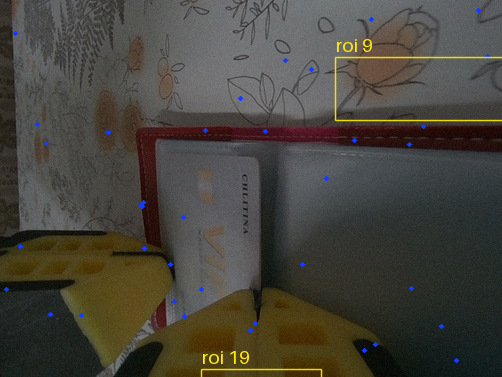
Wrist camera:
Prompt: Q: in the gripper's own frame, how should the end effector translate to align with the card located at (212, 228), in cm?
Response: Left by 1.5 cm and up by 1.3 cm

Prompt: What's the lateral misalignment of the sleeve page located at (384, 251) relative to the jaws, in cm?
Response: Right by 3.0 cm

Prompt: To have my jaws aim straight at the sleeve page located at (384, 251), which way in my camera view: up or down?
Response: Up

